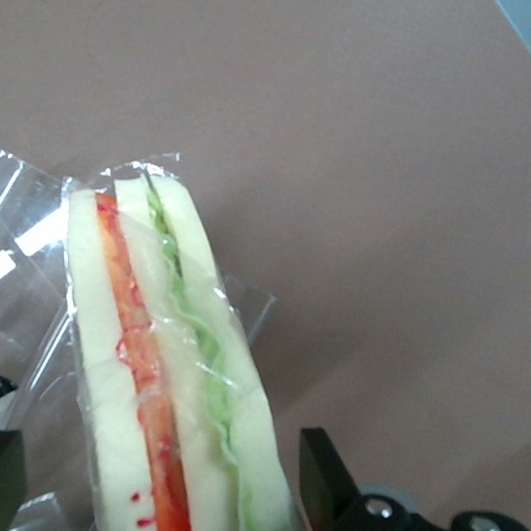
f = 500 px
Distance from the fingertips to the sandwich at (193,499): 32 mm.
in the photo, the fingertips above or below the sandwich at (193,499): Above.
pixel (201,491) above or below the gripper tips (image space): Below.
